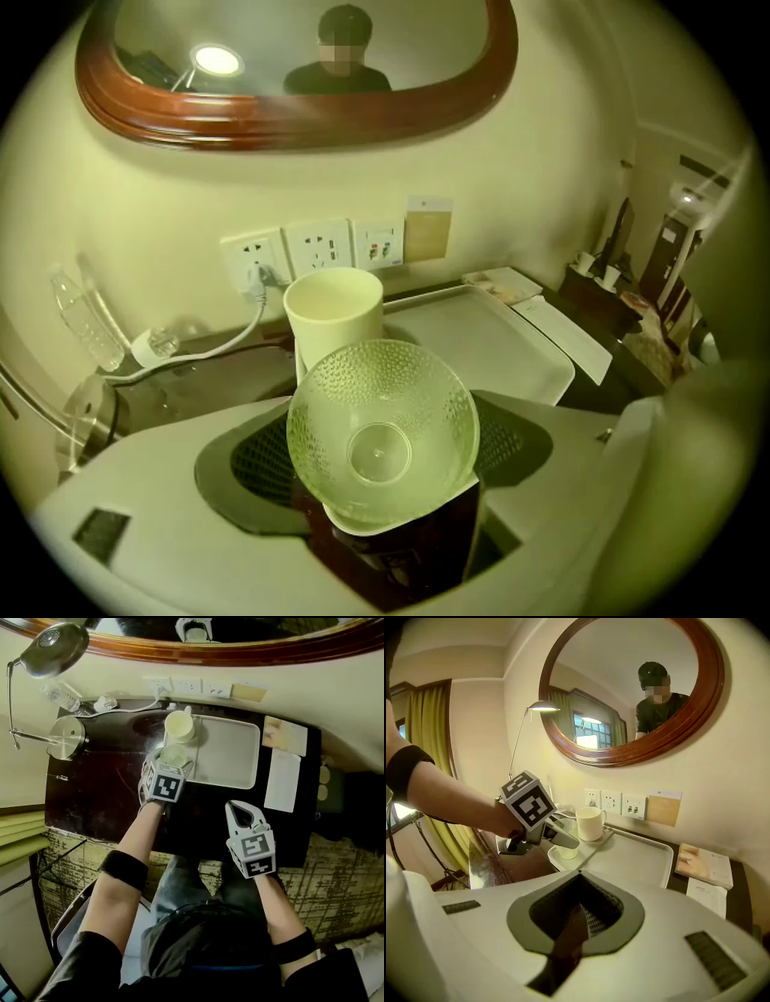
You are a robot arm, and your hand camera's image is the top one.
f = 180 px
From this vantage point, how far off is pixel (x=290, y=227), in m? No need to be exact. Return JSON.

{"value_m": 0.23}

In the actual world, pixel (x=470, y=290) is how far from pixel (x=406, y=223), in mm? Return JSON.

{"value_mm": 169}

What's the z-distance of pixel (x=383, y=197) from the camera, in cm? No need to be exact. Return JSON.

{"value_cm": 25}

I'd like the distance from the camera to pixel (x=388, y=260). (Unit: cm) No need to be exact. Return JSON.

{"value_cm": 31}

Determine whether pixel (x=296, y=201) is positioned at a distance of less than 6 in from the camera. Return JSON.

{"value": false}

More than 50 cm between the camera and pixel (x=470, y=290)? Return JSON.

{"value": false}

